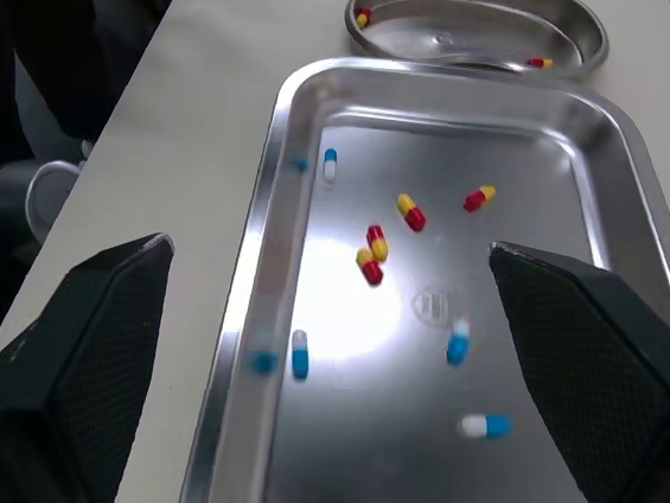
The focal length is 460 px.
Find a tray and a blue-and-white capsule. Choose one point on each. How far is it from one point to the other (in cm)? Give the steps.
Tray: pixel (451, 17), depth ≈ 35.8 cm
Blue-and-white capsule: pixel (460, 331), depth ≈ 22.3 cm
Gap across the image ≈ 21.9 cm
Depth gap = 35.8 − 22.3 = 13.5 cm
Straight-line distance = √(gap across the image² + depth gap²) = √(21.9² + 13.5²) = 25.7 cm
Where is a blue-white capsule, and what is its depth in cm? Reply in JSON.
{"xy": [477, 425], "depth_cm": 20.0}
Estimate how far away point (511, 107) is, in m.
0.285
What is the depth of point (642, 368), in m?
0.059
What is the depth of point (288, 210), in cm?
25.4
